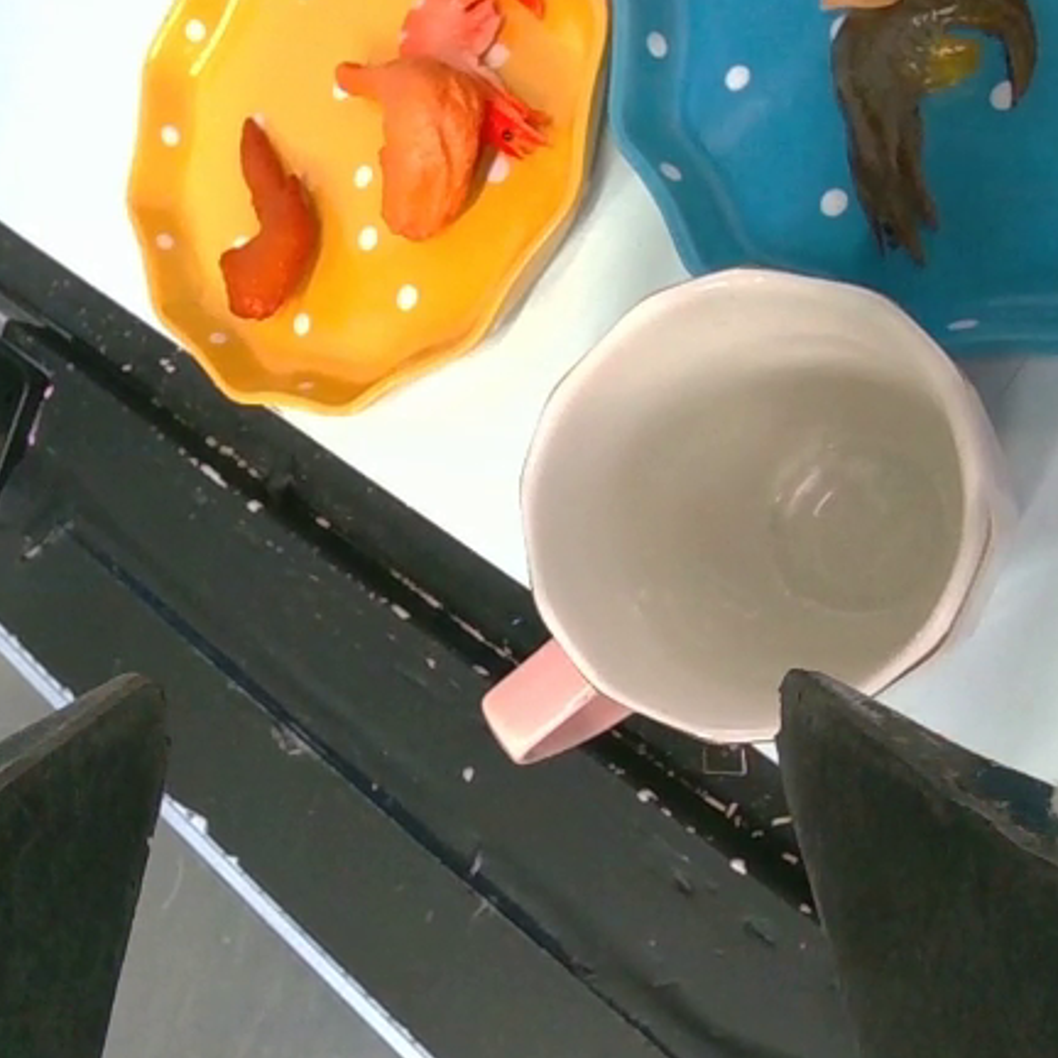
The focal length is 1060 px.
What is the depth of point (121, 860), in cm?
13.0
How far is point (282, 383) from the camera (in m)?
0.36
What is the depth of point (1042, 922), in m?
0.08
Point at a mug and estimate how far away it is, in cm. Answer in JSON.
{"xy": [755, 505], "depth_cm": 26.6}
